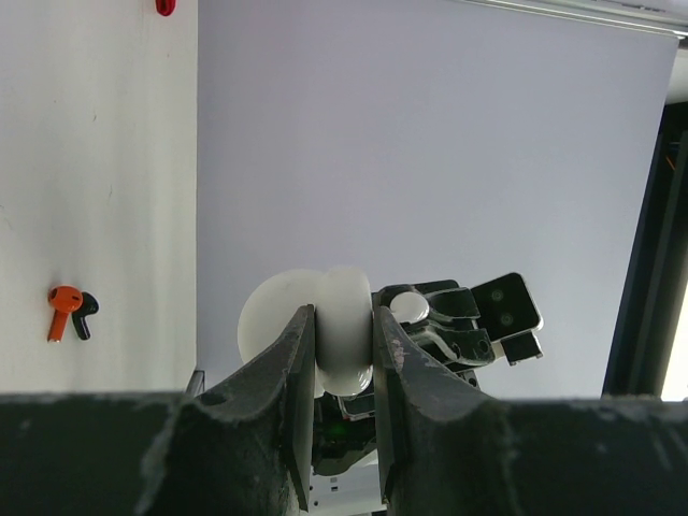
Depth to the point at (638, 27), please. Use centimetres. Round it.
~80 centimetres
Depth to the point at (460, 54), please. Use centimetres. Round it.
~76 centimetres
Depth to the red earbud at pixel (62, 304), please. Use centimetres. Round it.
~24 centimetres
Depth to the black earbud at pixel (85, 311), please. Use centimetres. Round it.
~26 centimetres
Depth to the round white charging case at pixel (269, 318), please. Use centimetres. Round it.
~16 centimetres
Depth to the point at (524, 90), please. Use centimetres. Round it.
~79 centimetres
